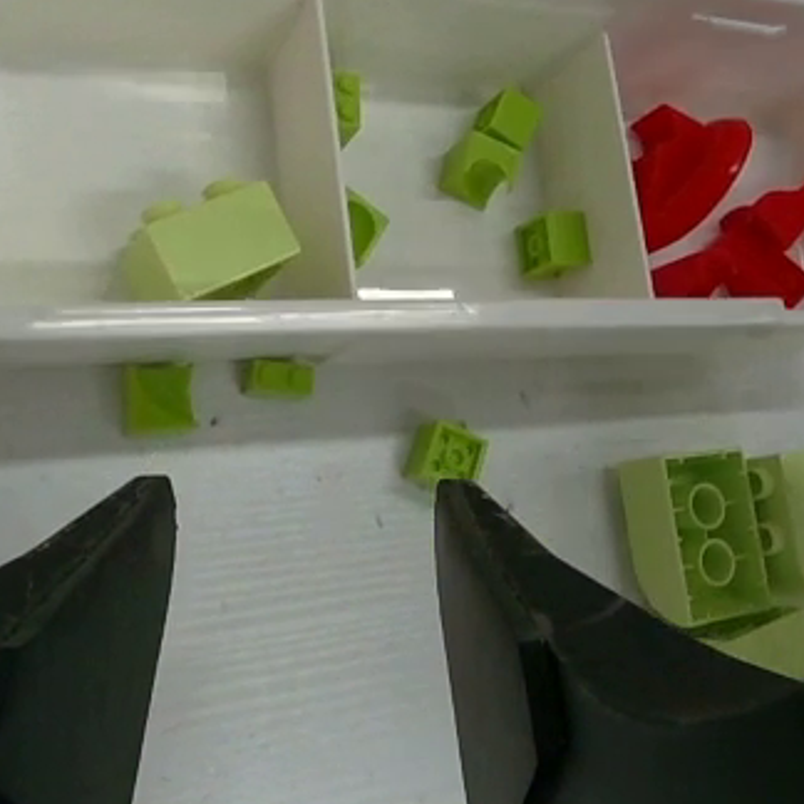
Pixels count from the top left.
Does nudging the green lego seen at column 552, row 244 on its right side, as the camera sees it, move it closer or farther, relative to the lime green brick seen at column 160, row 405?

closer

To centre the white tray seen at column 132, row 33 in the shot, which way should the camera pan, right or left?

left

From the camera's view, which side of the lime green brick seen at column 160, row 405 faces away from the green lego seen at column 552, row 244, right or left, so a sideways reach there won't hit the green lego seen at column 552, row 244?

left

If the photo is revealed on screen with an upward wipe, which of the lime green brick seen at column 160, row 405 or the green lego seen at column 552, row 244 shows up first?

the lime green brick

